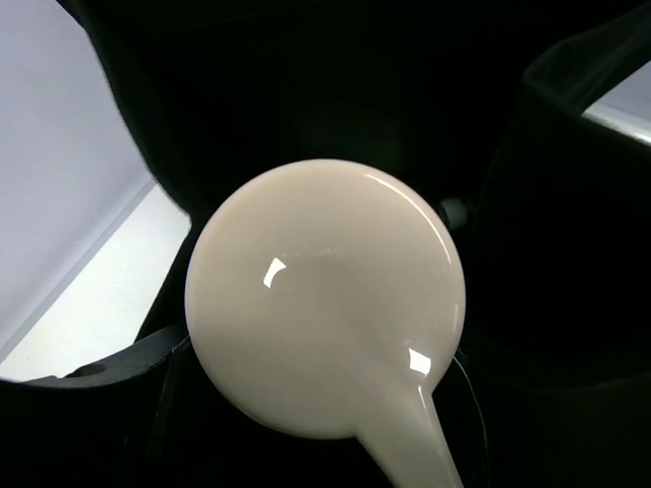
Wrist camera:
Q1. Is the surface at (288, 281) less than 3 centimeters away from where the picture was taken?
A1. no

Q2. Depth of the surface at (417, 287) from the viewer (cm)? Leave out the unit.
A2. 6.6

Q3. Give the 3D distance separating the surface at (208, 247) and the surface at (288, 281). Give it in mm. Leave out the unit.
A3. 15

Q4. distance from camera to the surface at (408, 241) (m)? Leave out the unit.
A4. 0.067

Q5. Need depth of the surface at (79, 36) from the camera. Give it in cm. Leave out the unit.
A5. 35.9

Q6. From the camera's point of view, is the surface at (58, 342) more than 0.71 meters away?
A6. no

